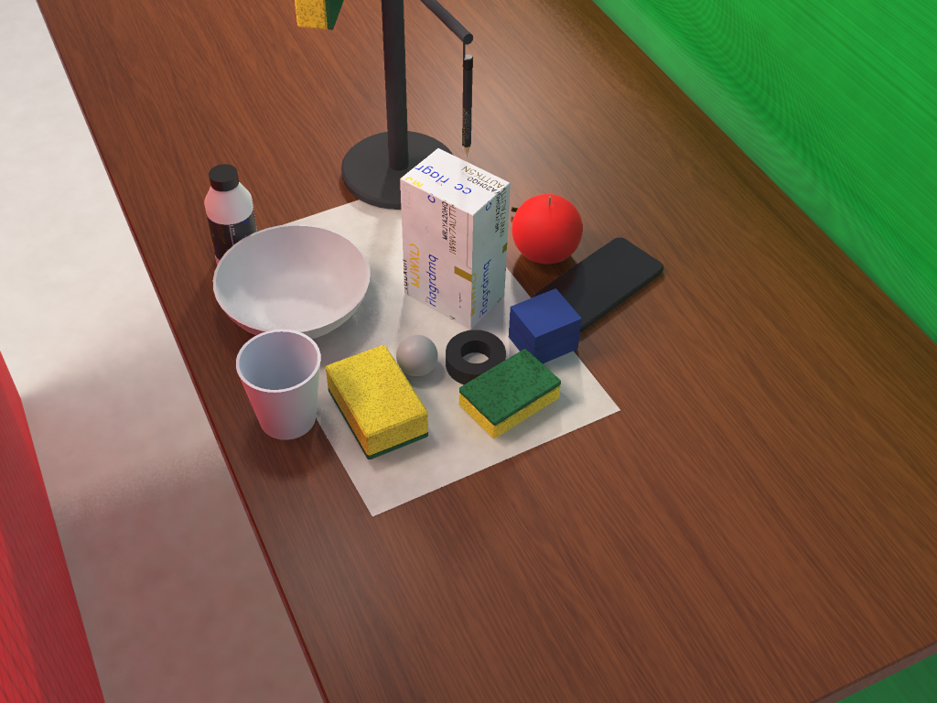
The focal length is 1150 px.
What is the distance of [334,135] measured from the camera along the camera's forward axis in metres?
1.455

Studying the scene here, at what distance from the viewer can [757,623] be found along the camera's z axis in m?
1.003

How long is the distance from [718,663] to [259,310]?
597mm

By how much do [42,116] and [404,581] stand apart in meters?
2.374

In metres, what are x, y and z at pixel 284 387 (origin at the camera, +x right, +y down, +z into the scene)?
(-0.185, 0.036, 1.154)

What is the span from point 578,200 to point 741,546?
0.498 m

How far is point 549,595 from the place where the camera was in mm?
1019

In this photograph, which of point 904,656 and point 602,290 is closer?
point 904,656

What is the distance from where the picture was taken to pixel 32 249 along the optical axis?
2.656m

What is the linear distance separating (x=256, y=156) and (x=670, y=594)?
75.4cm

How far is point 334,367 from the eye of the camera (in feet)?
3.750

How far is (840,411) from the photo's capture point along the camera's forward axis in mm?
1165

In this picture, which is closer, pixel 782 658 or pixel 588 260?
pixel 782 658

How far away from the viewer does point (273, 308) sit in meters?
1.243

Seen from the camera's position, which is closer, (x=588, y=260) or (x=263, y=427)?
(x=263, y=427)

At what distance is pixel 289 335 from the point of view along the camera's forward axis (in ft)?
3.645

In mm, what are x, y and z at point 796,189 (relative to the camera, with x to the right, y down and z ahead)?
(410, -203, 1437)
